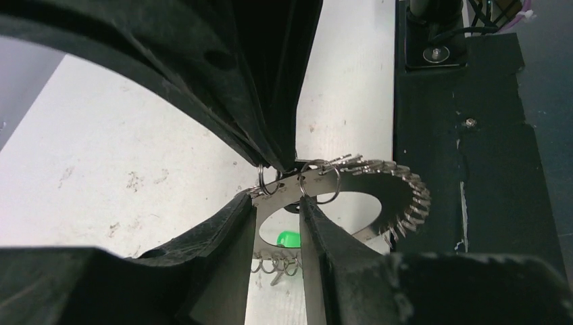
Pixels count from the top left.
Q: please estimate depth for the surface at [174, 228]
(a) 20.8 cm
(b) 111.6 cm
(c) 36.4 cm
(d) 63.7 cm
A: (c)
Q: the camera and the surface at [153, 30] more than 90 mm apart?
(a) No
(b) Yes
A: (a)
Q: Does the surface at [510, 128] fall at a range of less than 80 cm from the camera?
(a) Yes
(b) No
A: (a)
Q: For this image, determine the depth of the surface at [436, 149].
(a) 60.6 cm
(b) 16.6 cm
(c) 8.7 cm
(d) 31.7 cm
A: (d)
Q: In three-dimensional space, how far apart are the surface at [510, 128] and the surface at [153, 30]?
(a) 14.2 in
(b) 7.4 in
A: (a)
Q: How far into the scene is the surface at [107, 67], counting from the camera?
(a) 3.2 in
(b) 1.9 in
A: (a)
